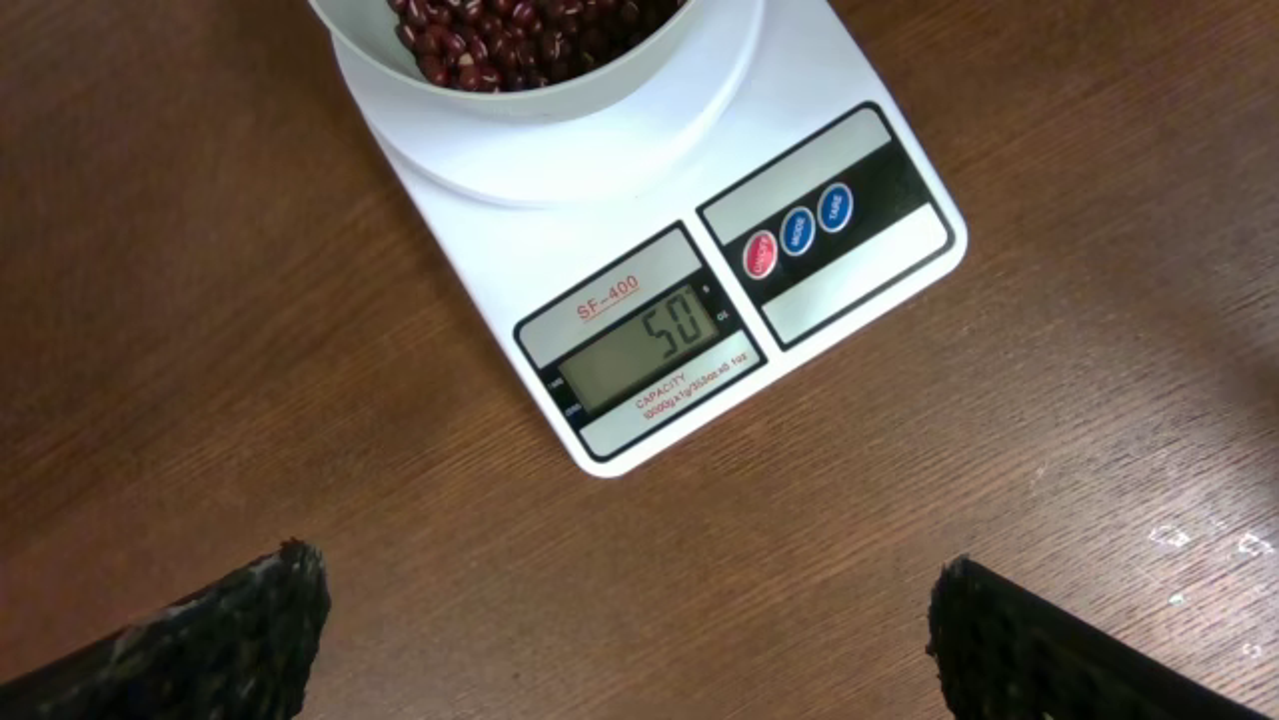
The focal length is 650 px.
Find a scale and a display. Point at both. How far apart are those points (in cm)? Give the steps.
Scale: at (682, 233), depth ~ 21.4 cm
Display: at (672, 329), depth ~ 21.6 cm
Difference across the image ~ 3.2 cm
Depth difference = 21.6 - 21.4 = 0.2 cm
Straight-line distance = sqrt(difference across the image**2 + depth difference**2) = sqrt(3.2**2 + 0.2**2) = 3.2 cm
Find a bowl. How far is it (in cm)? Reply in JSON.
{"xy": [596, 93], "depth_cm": 17.9}
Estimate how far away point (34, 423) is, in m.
0.256
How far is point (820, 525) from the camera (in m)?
0.227
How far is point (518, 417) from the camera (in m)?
0.238
